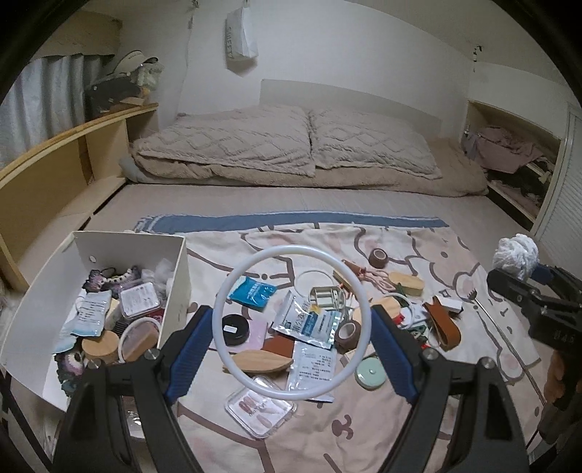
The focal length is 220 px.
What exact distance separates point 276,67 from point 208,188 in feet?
2.074

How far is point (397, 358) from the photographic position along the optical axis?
0.072m

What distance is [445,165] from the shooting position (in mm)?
774

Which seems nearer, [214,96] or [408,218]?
[408,218]

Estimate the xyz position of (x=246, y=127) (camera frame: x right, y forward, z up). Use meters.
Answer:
(-0.156, 0.720, 0.439)

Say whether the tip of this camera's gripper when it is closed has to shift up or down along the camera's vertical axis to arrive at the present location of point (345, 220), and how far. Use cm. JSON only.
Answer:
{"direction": "up", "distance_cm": 10.1}

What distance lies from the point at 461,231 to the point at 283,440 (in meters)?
0.710

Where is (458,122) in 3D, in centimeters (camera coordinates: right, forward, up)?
(90.2, 78.1, 66.9)

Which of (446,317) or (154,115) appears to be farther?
(154,115)

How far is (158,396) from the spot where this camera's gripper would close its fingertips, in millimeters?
92

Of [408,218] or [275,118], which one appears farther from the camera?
[275,118]

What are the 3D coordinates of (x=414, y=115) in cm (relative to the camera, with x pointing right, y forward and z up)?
(60.3, 80.7, 63.6)

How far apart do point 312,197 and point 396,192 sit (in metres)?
0.329

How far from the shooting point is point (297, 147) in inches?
27.58

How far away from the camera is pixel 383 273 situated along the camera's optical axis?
0.402 m

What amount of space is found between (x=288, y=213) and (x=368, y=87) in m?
0.760

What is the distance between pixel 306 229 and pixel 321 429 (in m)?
0.371

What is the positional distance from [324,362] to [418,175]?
76.8 centimetres

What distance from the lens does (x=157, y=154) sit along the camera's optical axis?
0.631 m

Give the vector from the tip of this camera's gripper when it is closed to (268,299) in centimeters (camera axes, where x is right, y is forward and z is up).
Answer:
(-3.1, 21.9, -4.7)

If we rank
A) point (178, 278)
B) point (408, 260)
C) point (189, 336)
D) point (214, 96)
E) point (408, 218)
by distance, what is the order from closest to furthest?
1. point (189, 336)
2. point (178, 278)
3. point (408, 260)
4. point (408, 218)
5. point (214, 96)

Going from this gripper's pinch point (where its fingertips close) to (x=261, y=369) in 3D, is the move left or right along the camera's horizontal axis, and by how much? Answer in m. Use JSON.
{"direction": "left", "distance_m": 0.033}

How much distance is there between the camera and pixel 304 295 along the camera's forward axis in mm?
360

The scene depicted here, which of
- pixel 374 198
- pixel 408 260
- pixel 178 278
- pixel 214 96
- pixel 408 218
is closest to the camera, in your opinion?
pixel 178 278

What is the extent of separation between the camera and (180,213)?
558mm

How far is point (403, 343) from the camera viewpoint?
2.94 inches

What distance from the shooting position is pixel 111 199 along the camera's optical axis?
57.3 cm
